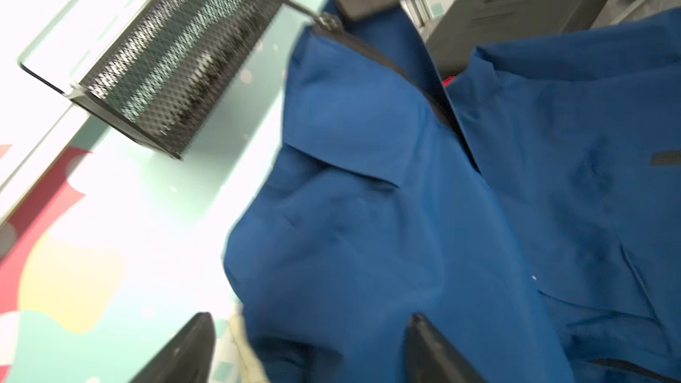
### sideways + vertical offset from gripper axis to the zipper slider near (326, 21)
Right 8 mm; up 94 mm

### If the hand keeps moving straight where it points, how far until the fingertips are level with the zipper slider near (326, 21)?
72 mm

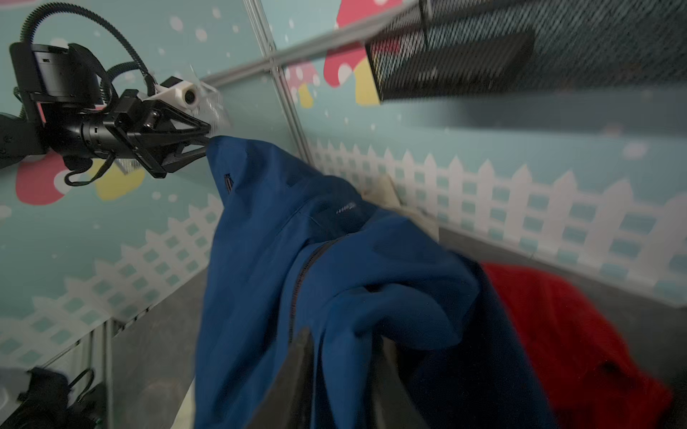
### sideways + vertical offset from gripper axis to the red garment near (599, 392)
Right 284 mm; down 197 mm

### If the hand keeps moving straight where it points, how far until the fingertips are level with the blue jacket?
166 mm

